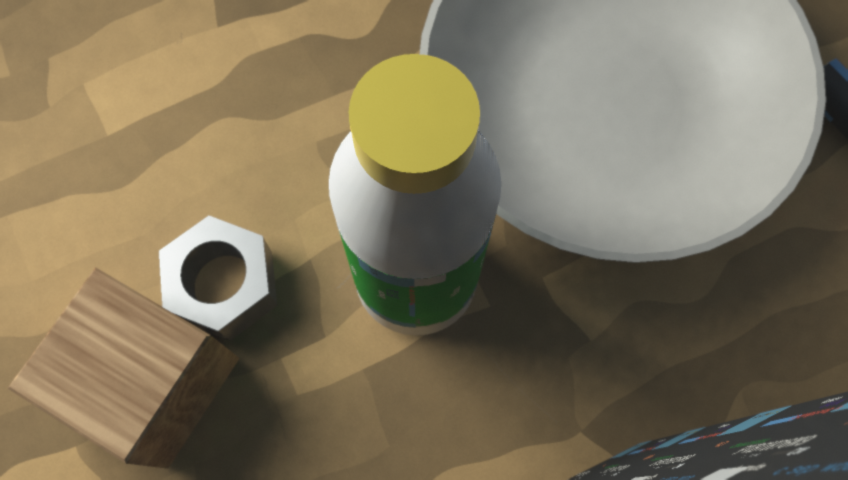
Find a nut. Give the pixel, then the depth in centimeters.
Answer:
(208, 248), 31.0 centimeters

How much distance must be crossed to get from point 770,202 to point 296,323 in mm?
182

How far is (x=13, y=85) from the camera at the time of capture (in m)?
0.345

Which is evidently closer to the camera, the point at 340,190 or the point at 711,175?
the point at 340,190

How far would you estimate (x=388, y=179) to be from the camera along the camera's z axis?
0.188m

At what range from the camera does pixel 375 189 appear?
0.201m

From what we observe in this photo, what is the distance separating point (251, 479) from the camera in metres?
0.297

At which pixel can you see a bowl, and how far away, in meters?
[638, 115], 0.338 meters

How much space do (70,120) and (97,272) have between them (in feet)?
0.326

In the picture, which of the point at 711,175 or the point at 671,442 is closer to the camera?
the point at 671,442

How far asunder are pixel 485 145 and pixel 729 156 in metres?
0.149

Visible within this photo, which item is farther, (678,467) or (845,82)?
(845,82)

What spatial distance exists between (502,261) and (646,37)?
118mm

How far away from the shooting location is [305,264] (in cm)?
32.2

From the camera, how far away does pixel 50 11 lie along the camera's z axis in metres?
0.356

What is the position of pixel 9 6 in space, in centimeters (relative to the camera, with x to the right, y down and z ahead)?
(-18.2, -10.3, 35.7)

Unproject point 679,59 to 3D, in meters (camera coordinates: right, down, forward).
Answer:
(0.109, -0.077, 0.346)

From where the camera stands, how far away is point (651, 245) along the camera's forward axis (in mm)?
297

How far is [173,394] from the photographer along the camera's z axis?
262 mm
